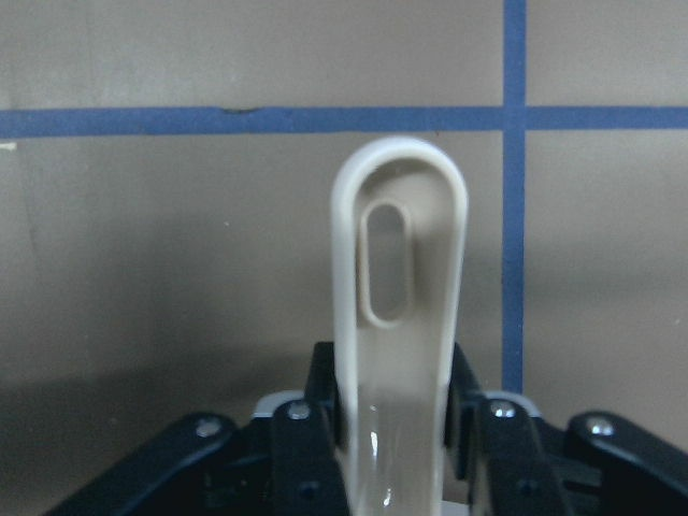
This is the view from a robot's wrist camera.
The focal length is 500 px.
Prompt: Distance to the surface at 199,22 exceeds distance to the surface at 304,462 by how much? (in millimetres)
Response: 97

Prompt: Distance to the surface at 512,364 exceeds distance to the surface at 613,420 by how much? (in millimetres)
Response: 109

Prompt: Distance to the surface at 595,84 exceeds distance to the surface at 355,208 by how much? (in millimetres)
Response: 81

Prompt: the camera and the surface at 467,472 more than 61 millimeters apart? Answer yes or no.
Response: yes

